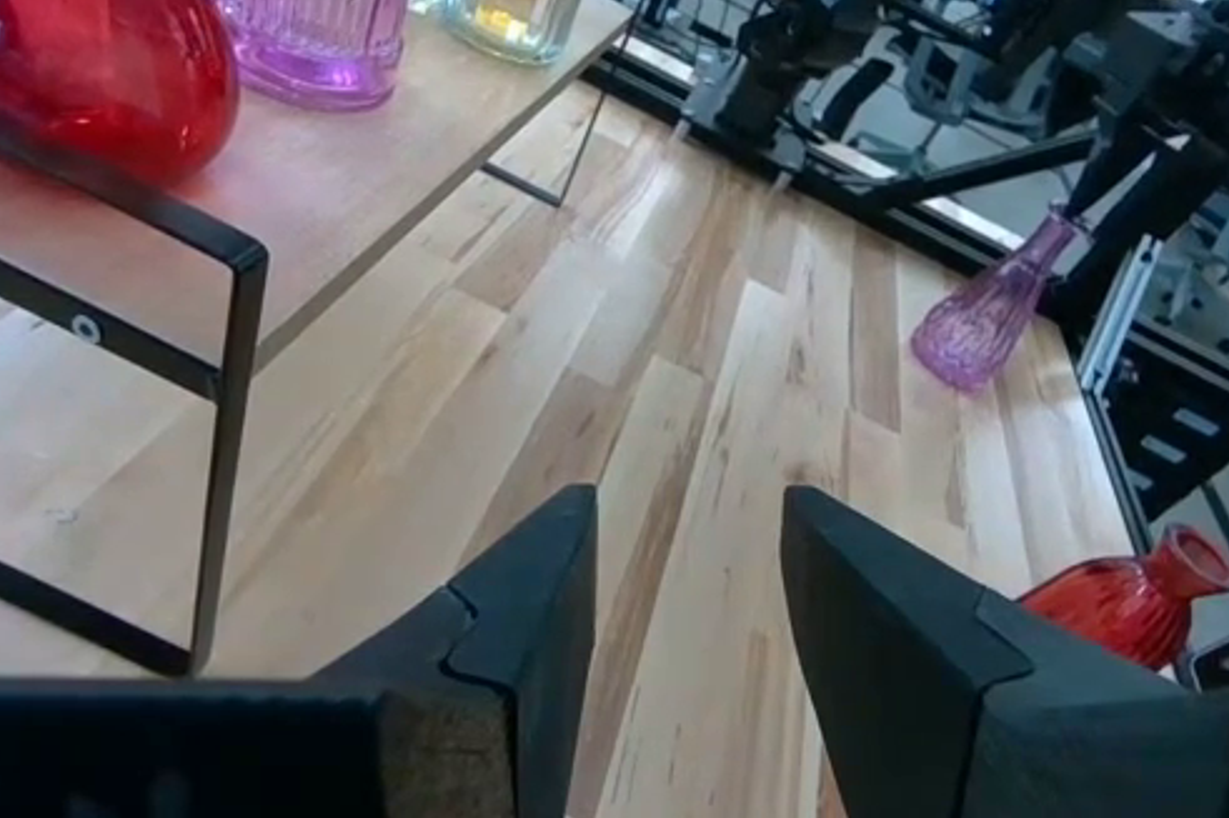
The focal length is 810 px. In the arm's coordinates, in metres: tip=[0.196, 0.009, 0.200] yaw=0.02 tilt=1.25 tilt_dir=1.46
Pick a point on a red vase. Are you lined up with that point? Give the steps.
Red vase: pixel (1117, 599)
Going straight down, the gripper lands: below the image
Offset right in the image ≈ 0.304 m
Offset up in the image ≈ 0.165 m
Image right, in the arm's axes = (cos(yaw), sin(yaw)) = (cos(0.02), sin(0.02)) = (1.000, 0.020)
Image up, in the arm's axes = (-sin(yaw), cos(yaw)) = (-0.020, 1.000)
Move = offset right * image right + offset up * image up = 0.304 * (1.000, 0.020) + 0.165 * (-0.020, 1.000) = (0.301, 0.171) m
Goal = tip + move = (0.196, 0.009) + (0.301, 0.171) = (0.497, 0.180) m
Length of the move = sqrt(0.301^2 + 0.171^2) = 0.346 m
Lined up (within 0.02 m)? 0.346 >= 0.02, so no
